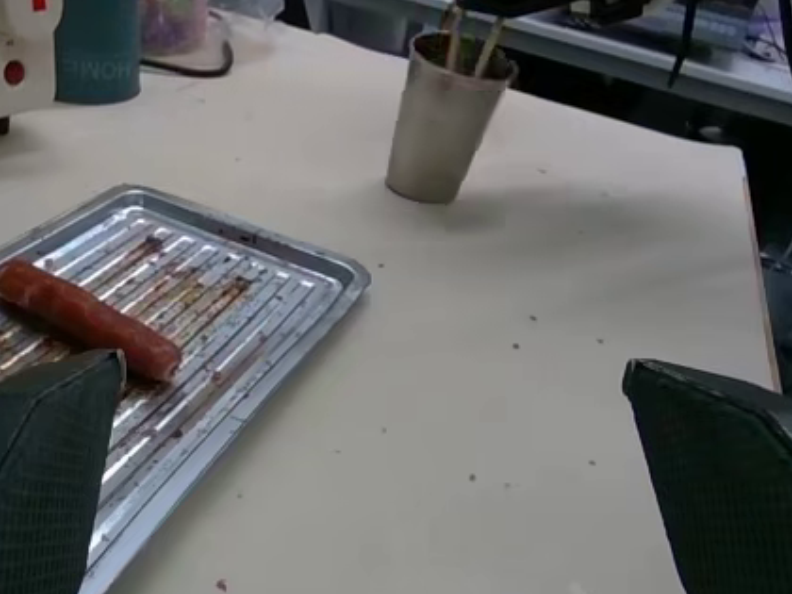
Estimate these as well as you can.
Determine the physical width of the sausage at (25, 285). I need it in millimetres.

I'd say 17 millimetres.

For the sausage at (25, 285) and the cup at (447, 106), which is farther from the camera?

That's the cup.

